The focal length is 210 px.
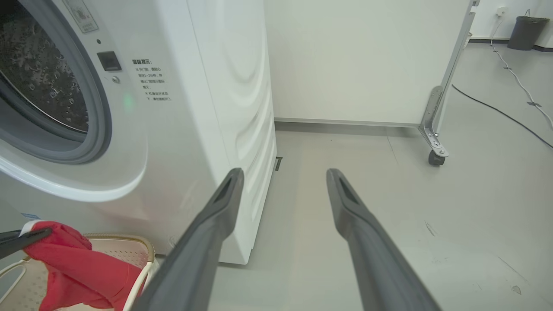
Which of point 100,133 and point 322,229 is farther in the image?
point 322,229

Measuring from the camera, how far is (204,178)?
0.314 meters

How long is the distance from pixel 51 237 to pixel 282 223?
0.469 m

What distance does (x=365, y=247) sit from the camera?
2.72 inches

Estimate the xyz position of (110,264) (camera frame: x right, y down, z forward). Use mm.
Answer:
(-259, 145, 327)

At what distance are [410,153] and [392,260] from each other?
89.1 centimetres

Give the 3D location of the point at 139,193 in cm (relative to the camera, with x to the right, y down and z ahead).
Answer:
(-23.1, 3.6, 36.0)

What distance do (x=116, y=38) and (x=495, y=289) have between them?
77.2 cm

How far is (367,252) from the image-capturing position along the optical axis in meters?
0.067

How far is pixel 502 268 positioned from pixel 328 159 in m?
0.555

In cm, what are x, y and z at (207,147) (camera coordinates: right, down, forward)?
(-9.1, -3.3, 28.7)

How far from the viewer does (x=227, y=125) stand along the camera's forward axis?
35.1 centimetres

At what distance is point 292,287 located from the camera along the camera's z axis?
47.3 centimetres

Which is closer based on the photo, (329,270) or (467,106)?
(329,270)

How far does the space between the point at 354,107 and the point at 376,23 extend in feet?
0.898

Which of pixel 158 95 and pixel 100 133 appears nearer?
pixel 158 95

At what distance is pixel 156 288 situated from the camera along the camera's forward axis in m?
0.056

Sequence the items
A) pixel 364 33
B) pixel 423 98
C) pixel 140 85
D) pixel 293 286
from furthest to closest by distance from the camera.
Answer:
1. pixel 423 98
2. pixel 364 33
3. pixel 293 286
4. pixel 140 85

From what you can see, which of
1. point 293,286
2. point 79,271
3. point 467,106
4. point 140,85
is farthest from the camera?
point 467,106

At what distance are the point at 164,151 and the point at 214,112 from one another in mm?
87

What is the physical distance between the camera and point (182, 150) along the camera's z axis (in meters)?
0.285

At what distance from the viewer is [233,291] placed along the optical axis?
0.475m

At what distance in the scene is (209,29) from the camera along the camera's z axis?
275 mm
